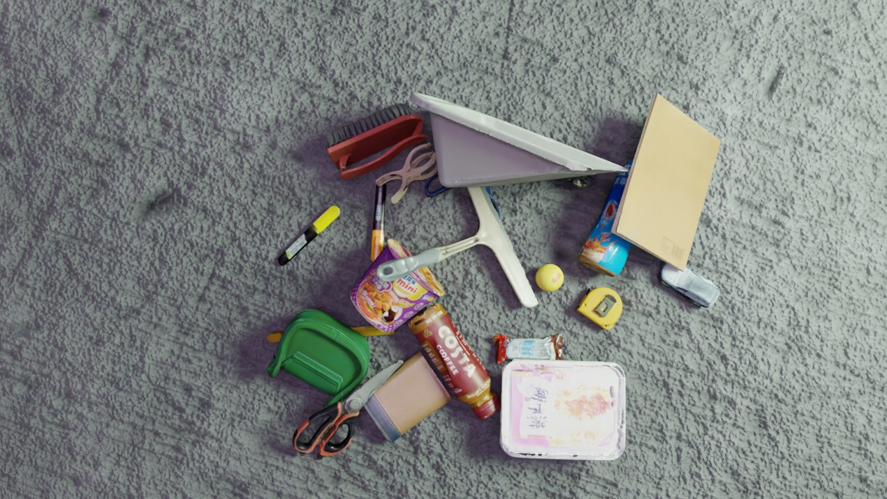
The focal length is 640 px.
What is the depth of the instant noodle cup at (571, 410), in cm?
91.1
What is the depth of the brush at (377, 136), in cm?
93.7
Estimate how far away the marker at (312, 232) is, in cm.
95.7
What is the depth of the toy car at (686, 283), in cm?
92.8
